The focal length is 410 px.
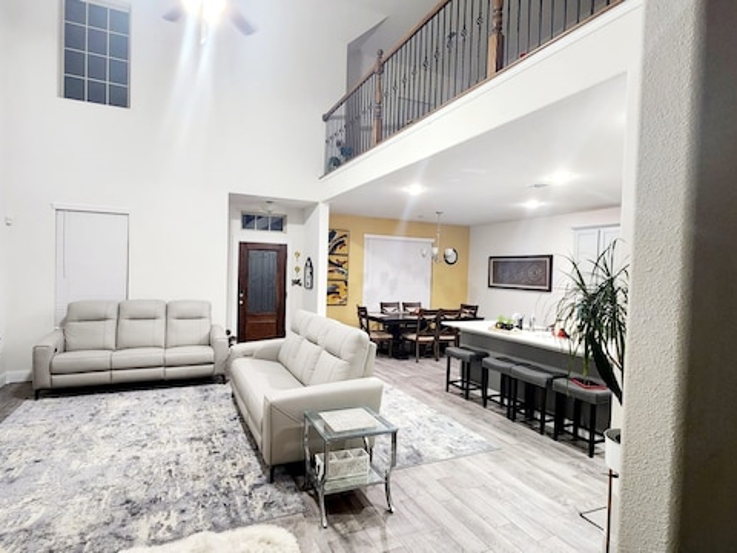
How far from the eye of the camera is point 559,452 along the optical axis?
3.37 meters

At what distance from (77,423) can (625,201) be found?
4385mm

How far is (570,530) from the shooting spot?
235cm

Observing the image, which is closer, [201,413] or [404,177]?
[201,413]

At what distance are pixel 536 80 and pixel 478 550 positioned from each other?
2.76 m

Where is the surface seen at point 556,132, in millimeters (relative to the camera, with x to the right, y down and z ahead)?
(1357, -1046, 3076)

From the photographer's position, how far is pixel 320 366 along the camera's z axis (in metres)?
3.28

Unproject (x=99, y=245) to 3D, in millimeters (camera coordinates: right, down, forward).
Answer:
(-3434, -398, 4905)

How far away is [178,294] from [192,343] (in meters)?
0.88

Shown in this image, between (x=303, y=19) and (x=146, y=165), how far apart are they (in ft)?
10.7

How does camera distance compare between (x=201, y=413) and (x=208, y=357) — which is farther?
(x=208, y=357)

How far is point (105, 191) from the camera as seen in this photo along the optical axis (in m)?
4.91

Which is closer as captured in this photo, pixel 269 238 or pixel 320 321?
pixel 320 321

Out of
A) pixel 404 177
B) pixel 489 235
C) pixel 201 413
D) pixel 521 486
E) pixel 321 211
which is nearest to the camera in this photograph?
pixel 521 486

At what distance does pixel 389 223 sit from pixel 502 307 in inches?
108

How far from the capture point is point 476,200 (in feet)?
19.3

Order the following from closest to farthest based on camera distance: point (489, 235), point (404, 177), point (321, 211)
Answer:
point (404, 177)
point (321, 211)
point (489, 235)

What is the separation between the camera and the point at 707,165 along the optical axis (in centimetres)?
100

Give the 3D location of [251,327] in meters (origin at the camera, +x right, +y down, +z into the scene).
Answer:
(-1.93, 0.84, 6.47)

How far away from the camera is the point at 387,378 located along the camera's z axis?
5.39 metres

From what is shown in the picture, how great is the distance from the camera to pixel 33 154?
14.9ft

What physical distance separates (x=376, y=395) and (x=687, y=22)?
2.41 meters

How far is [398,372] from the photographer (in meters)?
5.74
